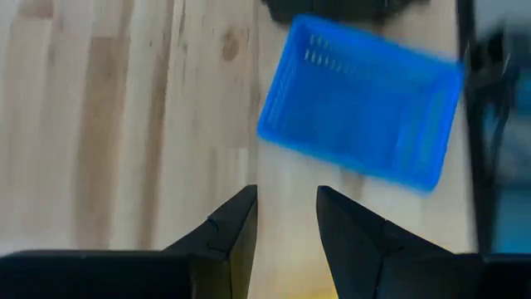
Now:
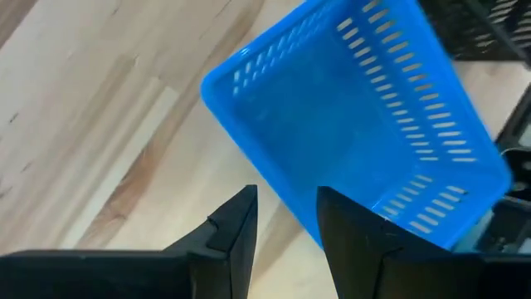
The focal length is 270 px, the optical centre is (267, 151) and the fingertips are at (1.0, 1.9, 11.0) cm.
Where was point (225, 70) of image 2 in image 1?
[266, 109]
